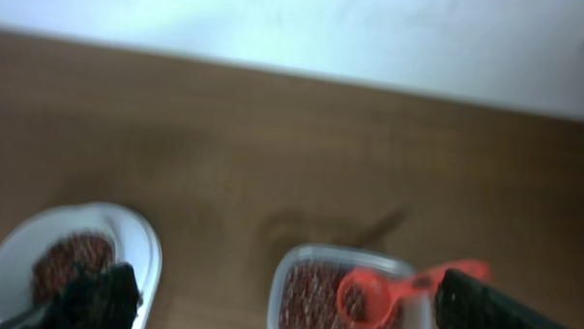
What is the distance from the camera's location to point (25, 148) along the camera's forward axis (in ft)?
1.556

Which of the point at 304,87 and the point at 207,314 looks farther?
the point at 304,87

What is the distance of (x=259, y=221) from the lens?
43.9 centimetres

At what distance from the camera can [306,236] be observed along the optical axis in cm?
43.2

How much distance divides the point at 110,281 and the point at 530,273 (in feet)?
1.709

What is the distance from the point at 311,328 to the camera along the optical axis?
324 millimetres

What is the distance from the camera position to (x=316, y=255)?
348mm

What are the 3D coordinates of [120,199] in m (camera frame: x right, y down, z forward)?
(-0.244, 0.050, 0.443)

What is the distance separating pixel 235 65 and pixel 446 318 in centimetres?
54.8

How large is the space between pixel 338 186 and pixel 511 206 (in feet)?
0.869

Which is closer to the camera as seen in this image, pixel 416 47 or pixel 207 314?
pixel 207 314

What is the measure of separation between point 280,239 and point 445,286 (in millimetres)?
348

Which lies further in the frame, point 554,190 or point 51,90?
point 51,90

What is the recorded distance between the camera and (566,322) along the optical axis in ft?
1.300

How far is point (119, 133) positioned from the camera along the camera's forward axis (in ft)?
1.633

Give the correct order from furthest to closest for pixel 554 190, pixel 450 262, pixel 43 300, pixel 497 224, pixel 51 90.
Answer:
pixel 51 90 > pixel 554 190 > pixel 497 224 > pixel 450 262 > pixel 43 300

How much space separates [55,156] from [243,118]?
11.40 inches

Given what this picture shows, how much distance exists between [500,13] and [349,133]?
0.257 metres

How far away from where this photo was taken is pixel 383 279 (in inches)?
13.73

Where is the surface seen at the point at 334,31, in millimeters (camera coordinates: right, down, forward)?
(63, -199, 471)

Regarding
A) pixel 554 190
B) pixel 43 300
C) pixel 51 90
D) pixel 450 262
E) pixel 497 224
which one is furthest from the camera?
pixel 51 90

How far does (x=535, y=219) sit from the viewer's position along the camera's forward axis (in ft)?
1.530

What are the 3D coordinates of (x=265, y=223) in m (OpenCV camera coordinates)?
(-0.037, 0.082, 0.438)
